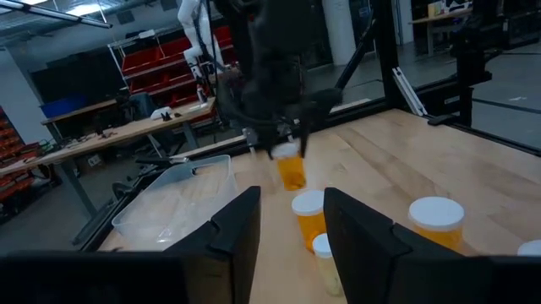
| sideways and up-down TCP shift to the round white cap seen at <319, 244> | right 36 mm; down 121 mm |
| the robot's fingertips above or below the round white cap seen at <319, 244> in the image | above |
